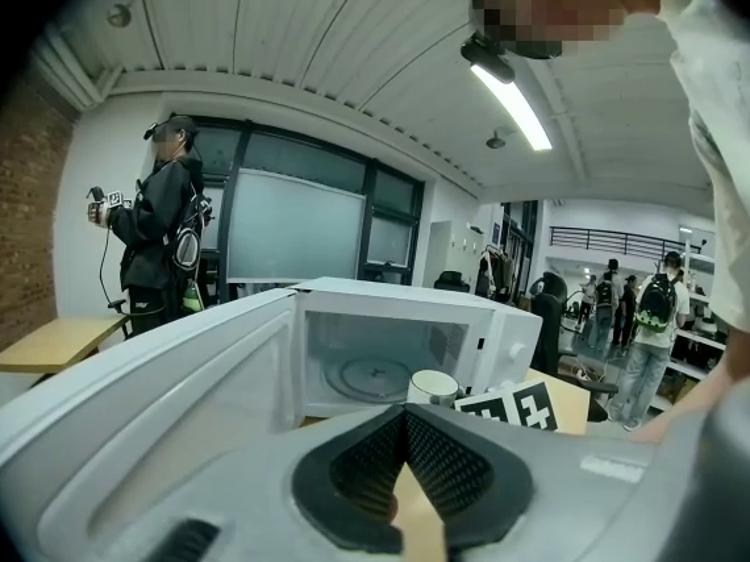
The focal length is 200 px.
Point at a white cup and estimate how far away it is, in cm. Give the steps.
Position in the image: (432, 387)
Edge pixels: (409, 385), (458, 390)
Size in the image = √((458 - 409)² + (390 - 385)²) = 49 px
Actual size ≈ 7.7 cm
Distance from the camera = focal length × actual size / size in the image = 200 × 7.7 / 49 = 31.4 cm
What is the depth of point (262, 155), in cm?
167.5
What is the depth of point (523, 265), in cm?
435.7
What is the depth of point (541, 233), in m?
4.02
